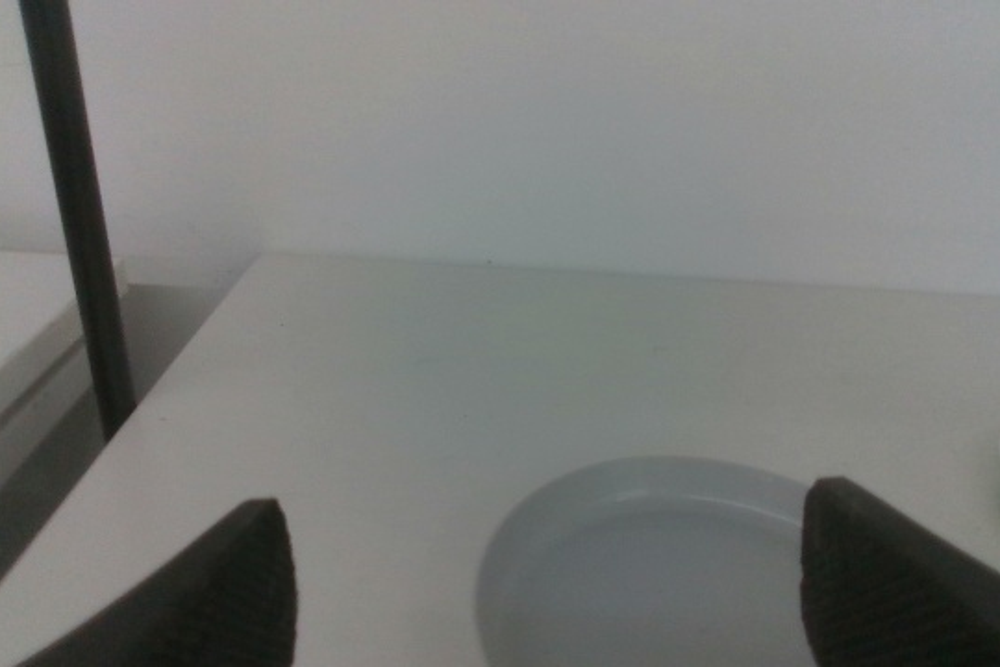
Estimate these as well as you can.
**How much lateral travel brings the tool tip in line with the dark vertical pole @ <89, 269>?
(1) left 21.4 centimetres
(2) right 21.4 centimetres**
1

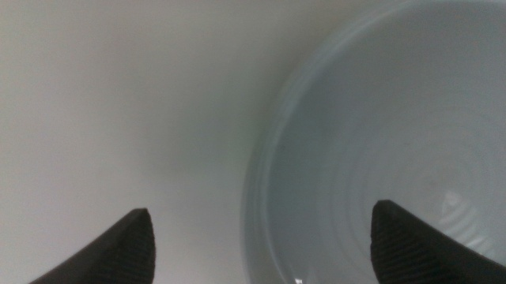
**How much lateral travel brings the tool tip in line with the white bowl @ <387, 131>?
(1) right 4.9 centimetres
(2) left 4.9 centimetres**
1

